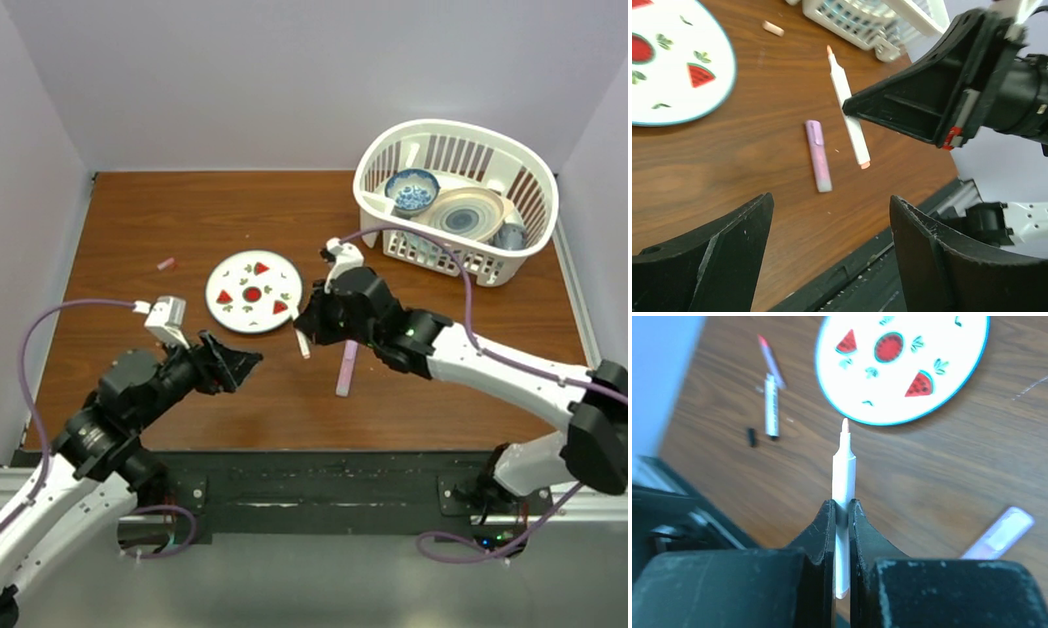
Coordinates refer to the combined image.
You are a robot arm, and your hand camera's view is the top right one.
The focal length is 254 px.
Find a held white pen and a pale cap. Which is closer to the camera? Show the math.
Held white pen: pixel (852, 126), depth ≈ 22.6 cm
Pale cap: pixel (773, 28), depth ≈ 42.3 cm
Comparison: 22.6 < 42.3
Closer to the camera: held white pen
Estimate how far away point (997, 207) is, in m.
0.462
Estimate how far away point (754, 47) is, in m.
0.396
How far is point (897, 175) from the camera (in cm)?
53.9
